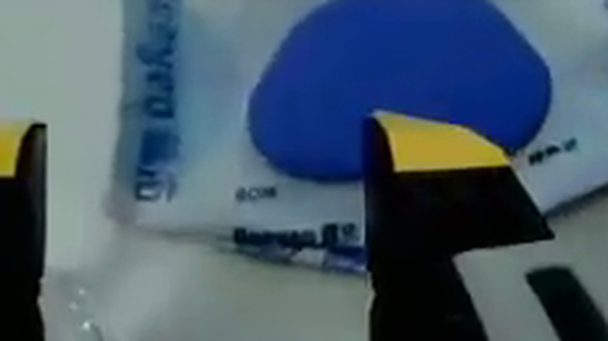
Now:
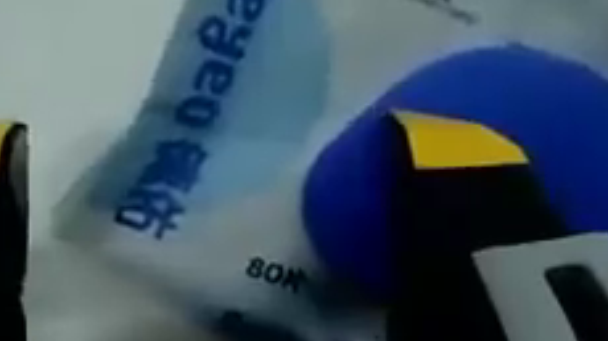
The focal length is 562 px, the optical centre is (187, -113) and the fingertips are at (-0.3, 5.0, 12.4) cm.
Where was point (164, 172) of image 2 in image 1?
[155, 154]
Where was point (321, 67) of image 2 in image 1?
[227, 55]
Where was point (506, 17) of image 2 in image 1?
out of view
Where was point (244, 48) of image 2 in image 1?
[172, 60]
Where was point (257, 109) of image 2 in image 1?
[198, 94]
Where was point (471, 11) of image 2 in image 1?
out of view
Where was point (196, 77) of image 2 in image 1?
[148, 83]
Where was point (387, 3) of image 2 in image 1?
[254, 1]
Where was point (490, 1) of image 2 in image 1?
out of view
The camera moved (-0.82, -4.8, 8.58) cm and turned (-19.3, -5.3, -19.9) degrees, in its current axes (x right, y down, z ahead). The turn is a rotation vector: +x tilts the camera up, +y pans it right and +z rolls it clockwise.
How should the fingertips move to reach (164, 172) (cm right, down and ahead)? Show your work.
Same point in image 1: (155, 154)
Lens distortion: significant, but it mostly cancels in the depth
Corrected for the turn = (155, 154) rotated by (19.3, 5.3, 19.9) degrees = (157, -66)
Disparity in y = -66 - 172 = -238 px
Pixels from centre = -66 - (-113) = 47 px
Depth = (focal length × move down - pixels from centre × move ahead) / disparity = (562 × (-4.8) - 47 × 8.58) / (-238) = (-2697.6 - 403.26) / (-238) = -3100.86 / (-238) = 13.0 cm
Right of the camera ≈ -0.6 cm
Down from the camera ≈ 7.2 cm
Offset = (right, down, depth) - fingertips = (-0.6, 7.2, 13.0) - (-0.3, 5.0, 12.4) = (-0.3, 2.2, 0.6) cm
If I closed now, would that point be between the fingertips? no
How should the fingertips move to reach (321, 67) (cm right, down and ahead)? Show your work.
Same point in image 1: (227, 55)
Lens distortion: significant, but it mostly cancels in the depth
Corrected for the turn = (227, 55) rotated by (19.3, 5.3, 19.9) degrees = (251, -123)
Disparity in y = -123 - 67 = -190 px
Pixels from centre = -123 - (-113) = -10 px
Depth = (focal length × move down - pixels from centre × move ahead) / disparity = (562 × (-4.8) - (-10) × 8.58) / (-190) = (-2697.6 - (-85.8)) / (-190) = -2611.8 / (-190) = 13.7 cm
Right of the camera ≈ 3.4 cm
Down from the camera ≈ 4.6 cm
Offset = (right, down, depth) - fingertips = (3.4, 4.6, 13.7) - (-0.3, 5.0, 12.4) = (3.7, -0.4, 1.3) cm
If I closed now, would that point be between the fingertips? maybe
